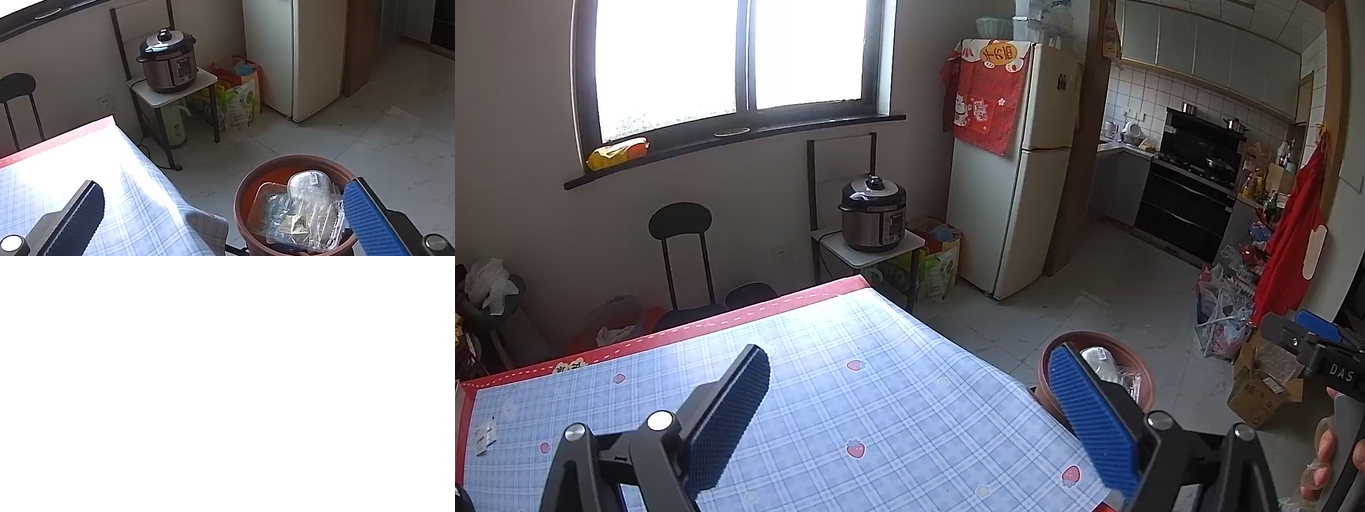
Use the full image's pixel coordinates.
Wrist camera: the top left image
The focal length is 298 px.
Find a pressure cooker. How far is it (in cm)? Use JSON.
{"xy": [169, 59], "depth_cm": 137.2}
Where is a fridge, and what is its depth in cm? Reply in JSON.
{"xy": [300, 2], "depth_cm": 143.6}
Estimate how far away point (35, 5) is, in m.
1.31
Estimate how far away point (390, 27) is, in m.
2.55
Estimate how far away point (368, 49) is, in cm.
197.8
